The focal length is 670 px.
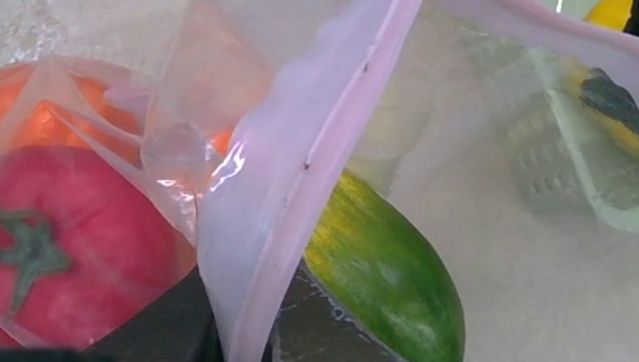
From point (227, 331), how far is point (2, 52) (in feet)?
1.024

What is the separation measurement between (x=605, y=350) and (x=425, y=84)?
16.8 centimetres

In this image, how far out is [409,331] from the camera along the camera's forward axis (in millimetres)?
226

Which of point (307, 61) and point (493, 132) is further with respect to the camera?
point (493, 132)

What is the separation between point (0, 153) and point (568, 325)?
0.946ft

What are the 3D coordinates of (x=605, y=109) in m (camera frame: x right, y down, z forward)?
(0.138, -0.035, 0.325)

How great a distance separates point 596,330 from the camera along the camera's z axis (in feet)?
1.193

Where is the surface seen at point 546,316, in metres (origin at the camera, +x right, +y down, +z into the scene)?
(0.118, 0.070, 0.361)

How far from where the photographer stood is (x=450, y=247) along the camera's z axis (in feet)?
1.179

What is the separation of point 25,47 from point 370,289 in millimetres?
236

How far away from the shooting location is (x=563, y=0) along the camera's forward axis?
38.3cm

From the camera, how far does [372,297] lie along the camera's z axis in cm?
22.4

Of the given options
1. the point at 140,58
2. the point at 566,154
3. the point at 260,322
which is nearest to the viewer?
the point at 260,322

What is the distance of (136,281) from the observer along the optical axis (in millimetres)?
216

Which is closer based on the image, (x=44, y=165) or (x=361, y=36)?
(x=361, y=36)

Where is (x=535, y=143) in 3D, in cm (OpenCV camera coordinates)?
(10.3, -1.8, 32.4)

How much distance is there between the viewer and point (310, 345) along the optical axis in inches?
3.23

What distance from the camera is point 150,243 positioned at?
22.2cm

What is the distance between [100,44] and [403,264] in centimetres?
21.3

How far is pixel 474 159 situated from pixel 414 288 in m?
0.154

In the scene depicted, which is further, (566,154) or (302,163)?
(566,154)

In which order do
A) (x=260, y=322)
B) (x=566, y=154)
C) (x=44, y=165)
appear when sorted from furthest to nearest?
1. (x=566, y=154)
2. (x=44, y=165)
3. (x=260, y=322)

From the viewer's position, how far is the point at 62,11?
1.144 ft
